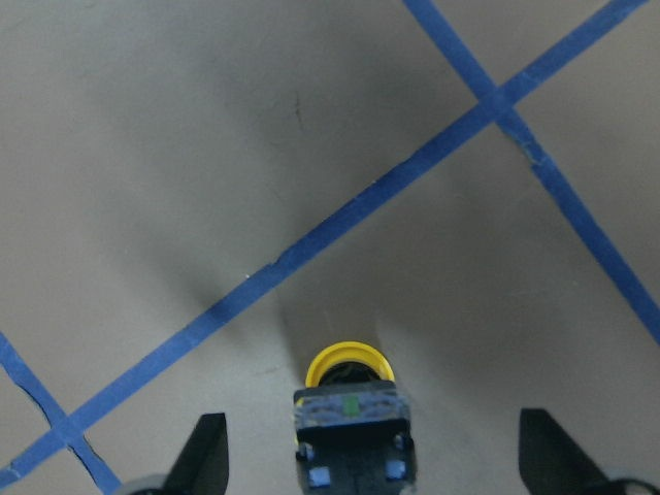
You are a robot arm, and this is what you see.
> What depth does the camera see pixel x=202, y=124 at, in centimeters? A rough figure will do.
The estimated depth of pixel x=202, y=124 from the camera is 21 centimeters.
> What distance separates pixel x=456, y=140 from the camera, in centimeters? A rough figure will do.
The camera is separated from pixel x=456, y=140 by 21 centimeters.
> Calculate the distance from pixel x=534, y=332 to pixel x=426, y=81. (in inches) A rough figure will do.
The 3D distance between pixel x=534, y=332 and pixel x=426, y=81 comes to 5 inches.
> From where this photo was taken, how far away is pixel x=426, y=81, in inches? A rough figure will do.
Pixel x=426, y=81 sits 8 inches from the camera.
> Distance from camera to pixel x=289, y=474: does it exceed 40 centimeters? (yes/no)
no
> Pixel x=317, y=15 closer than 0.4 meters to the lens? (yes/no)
yes
